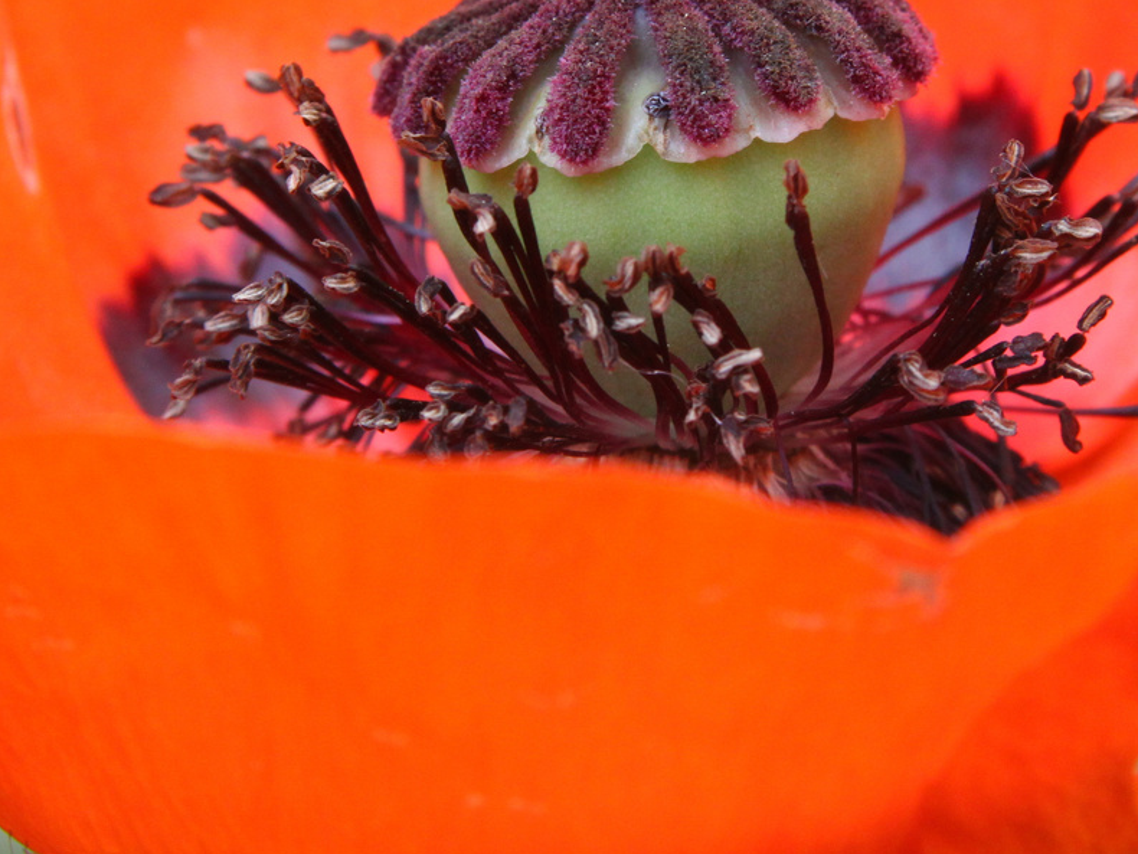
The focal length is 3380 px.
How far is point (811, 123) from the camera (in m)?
0.129
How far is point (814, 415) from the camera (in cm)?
13.9
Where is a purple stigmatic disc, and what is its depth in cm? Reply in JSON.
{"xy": [661, 51], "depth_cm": 13.0}
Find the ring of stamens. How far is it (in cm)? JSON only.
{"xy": [571, 321], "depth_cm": 13.0}
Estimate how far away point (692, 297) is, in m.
0.129
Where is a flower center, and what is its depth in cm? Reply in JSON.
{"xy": [663, 241], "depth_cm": 13.0}
